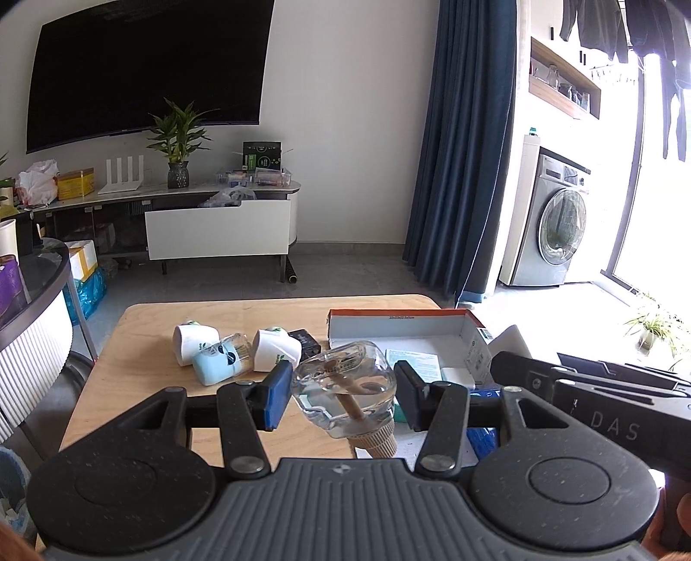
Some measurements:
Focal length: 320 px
1. What is the direct line distance between the wooden table seen at 129,367 and the open orange-rimmed cardboard box seen at 414,330? No need to be exact.
about 0.4 m
2. In this picture, how far from the camera is the wooden table seen at 129,367? No need to be exact.
about 0.3 m
3. what depth is the dark blue curtain seen at 458,151 at
No need to be exact.
about 1.3 m
4. Please determine whether the light-blue container seen at 220,364 is closer to the camera than the washing machine seen at 557,224.
yes
5. What's farther from the viewpoint: the point at 525,193 or the TV cabinet seen at 216,215?
the point at 525,193
6. Need depth of the open orange-rimmed cardboard box seen at 414,330 from the camera. No need to be exact.
about 0.5 m
7. 1 m — is the point at 348,194 closer than that to the camera?
no
8. From where this photo was taken, how far away is the point at 492,175? No need to be exact.
about 1.1 m
